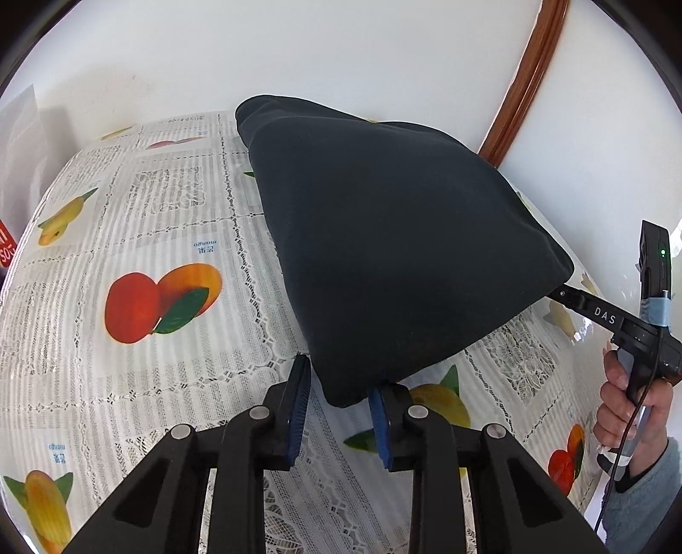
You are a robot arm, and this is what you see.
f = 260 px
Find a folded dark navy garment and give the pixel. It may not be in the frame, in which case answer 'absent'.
(396, 255)
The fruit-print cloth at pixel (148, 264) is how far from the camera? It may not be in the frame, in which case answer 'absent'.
14.5 centimetres
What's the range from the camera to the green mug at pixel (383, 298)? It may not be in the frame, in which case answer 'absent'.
absent
